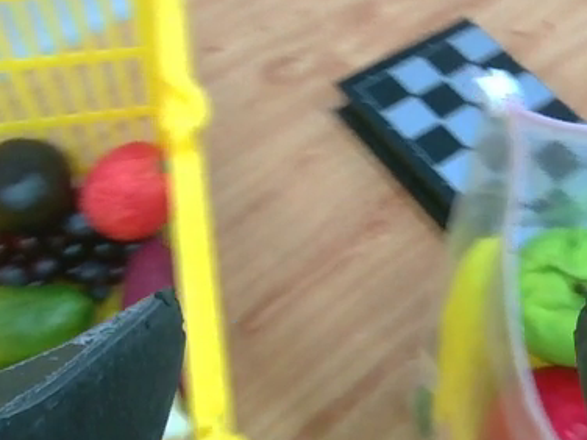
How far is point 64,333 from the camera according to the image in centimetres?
47.1

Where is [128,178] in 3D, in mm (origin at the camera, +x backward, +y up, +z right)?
(-470, 27, -108)

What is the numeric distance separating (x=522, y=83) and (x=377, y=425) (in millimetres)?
332

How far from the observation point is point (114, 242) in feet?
1.653

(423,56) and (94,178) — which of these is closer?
(94,178)

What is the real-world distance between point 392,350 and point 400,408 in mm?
45

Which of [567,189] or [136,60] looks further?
[136,60]

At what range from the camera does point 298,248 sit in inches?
21.82

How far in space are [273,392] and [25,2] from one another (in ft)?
0.974

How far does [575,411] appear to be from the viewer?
287 millimetres

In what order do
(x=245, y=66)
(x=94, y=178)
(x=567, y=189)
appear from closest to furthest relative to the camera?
(x=567, y=189)
(x=94, y=178)
(x=245, y=66)

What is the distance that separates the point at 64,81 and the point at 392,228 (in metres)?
0.269

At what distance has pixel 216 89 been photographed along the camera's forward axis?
0.649 meters

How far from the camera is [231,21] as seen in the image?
69.7 centimetres

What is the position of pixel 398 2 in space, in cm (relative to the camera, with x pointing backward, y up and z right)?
(-70.8, 23.0, 11.3)

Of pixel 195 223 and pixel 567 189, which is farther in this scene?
pixel 195 223

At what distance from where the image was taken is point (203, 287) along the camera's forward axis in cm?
27.7

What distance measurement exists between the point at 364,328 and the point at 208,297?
0.260 meters

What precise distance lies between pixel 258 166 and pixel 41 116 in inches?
7.42

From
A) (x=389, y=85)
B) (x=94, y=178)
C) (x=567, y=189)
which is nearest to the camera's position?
(x=567, y=189)

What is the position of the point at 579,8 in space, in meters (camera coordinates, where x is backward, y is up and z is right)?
(-0.698, 0.230, 0.311)

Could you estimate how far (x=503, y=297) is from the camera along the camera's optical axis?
8.53 inches

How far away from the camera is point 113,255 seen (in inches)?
19.86
